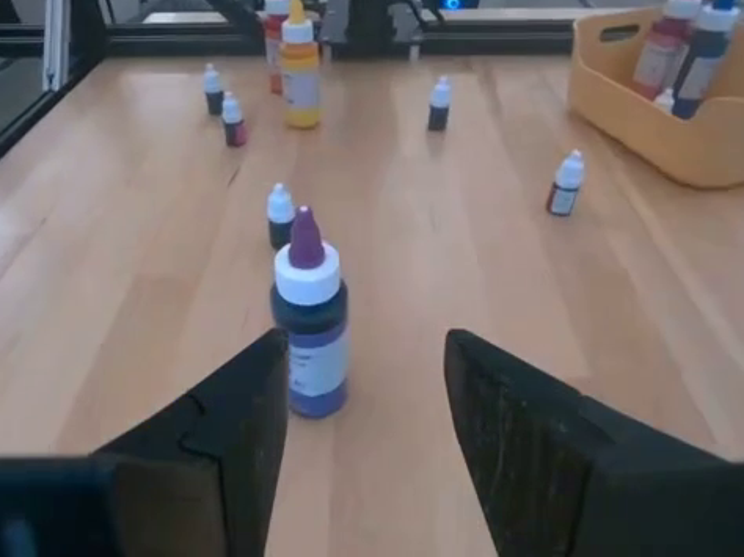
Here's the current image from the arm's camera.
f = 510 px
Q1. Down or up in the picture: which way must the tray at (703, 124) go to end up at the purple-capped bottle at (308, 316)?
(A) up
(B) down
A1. (B) down

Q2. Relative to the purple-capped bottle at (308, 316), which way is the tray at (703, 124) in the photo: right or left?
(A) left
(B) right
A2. (B) right

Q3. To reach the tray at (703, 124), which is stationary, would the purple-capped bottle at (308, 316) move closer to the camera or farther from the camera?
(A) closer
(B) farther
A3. (B) farther

